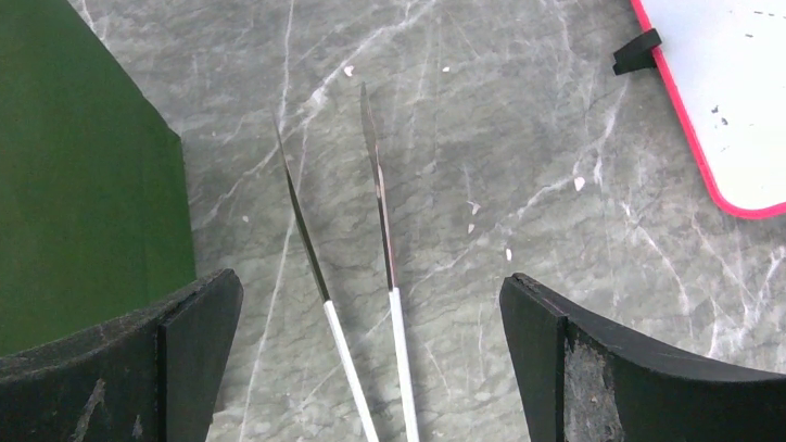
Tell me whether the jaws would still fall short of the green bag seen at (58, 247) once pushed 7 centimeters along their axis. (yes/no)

no

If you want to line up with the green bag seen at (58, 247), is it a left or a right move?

left

